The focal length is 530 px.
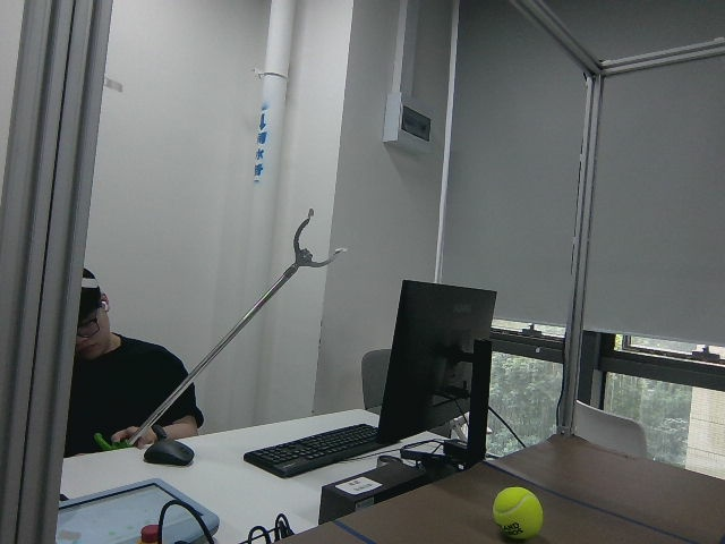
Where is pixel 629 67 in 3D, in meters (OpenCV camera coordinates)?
(0.701, -0.544, 1.378)

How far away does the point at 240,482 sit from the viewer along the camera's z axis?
3.396ft

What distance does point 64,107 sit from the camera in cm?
38.4

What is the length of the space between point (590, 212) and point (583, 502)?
0.782 metres

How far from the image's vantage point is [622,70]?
54.67 inches

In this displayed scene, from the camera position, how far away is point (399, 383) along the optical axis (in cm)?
105.9

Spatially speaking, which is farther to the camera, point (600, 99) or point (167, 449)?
point (600, 99)

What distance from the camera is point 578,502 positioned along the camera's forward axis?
0.852 metres

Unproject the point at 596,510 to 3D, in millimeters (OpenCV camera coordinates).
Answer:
(373, 377, 836)

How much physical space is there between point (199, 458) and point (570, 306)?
0.973m

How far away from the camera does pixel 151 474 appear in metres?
1.039

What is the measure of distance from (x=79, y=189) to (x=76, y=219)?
0.022m

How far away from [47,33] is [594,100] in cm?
132.1

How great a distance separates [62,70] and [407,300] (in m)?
0.804

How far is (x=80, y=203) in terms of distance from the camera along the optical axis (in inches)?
15.66

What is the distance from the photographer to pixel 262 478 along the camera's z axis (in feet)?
3.445

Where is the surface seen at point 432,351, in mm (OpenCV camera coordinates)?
(155, 173, 1171)

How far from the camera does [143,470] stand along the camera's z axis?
3.449 feet

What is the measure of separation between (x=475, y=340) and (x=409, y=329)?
0.208 meters
